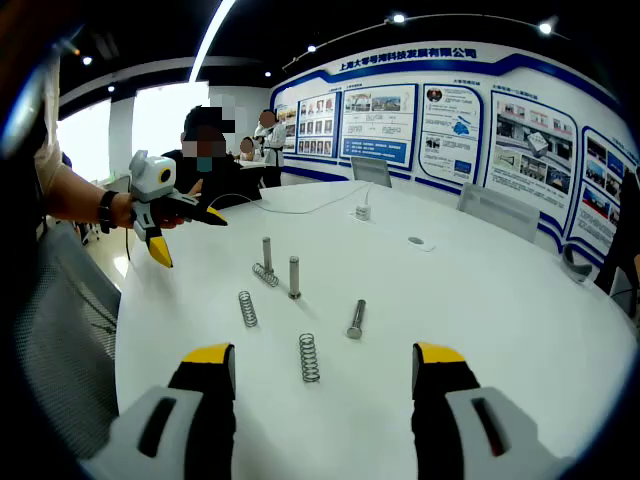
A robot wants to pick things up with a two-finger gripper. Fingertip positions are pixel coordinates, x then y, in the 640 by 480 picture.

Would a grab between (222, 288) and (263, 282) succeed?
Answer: No

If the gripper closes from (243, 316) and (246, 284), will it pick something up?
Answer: Yes

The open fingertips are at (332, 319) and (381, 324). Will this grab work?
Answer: Yes

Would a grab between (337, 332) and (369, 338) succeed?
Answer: Yes

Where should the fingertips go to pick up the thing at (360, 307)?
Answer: [[344, 316], [370, 321]]

